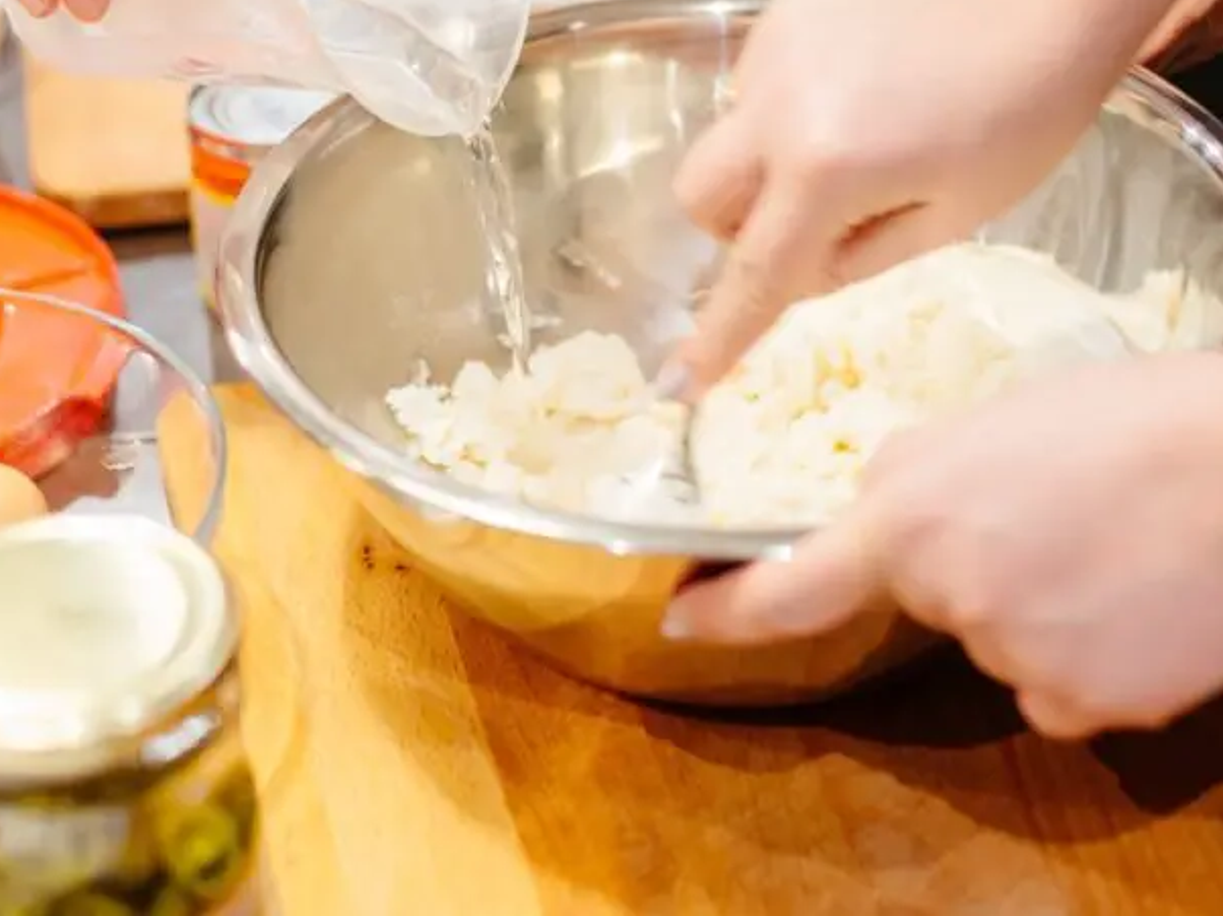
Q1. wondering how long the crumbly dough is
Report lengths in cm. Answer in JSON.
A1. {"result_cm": 22.9}

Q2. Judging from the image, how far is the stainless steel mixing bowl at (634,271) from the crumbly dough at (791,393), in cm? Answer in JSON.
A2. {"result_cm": 8.9}

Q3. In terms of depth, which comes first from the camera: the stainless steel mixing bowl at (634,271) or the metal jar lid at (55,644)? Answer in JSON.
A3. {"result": "metal jar lid"}

